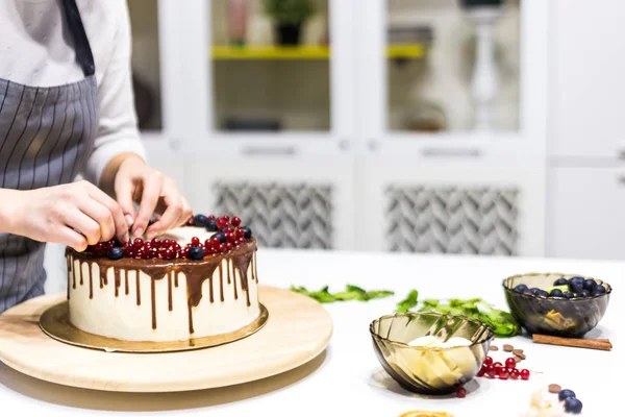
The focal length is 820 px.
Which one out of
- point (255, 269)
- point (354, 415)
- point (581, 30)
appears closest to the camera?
point (354, 415)

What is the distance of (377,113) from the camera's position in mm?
2943

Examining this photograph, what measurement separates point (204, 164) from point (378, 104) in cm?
69

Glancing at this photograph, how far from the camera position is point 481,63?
2977 mm

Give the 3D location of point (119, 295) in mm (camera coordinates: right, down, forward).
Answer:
(-254, 114, 1081)

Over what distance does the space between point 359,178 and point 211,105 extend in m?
0.63

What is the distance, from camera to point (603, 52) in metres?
2.76

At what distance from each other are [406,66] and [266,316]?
6.66 feet

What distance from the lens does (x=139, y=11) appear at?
10.2 feet

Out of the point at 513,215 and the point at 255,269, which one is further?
the point at 513,215

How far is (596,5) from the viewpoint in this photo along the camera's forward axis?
2.75 m

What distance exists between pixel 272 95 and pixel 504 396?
94.3 inches

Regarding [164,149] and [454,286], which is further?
[164,149]

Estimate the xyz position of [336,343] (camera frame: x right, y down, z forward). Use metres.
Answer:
(0.03, 0.19, 1.14)

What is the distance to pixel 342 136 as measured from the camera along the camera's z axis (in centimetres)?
297

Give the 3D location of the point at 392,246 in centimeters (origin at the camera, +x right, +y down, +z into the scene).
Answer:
(29, 14, 300)

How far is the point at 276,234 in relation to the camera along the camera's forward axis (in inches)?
122

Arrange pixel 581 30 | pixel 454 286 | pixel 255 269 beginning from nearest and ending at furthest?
pixel 255 269
pixel 454 286
pixel 581 30

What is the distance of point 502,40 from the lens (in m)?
2.90

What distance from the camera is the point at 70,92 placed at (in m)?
1.32

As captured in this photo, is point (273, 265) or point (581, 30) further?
point (581, 30)

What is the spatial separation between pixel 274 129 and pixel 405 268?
5.37 ft

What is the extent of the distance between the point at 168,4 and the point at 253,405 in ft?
7.81
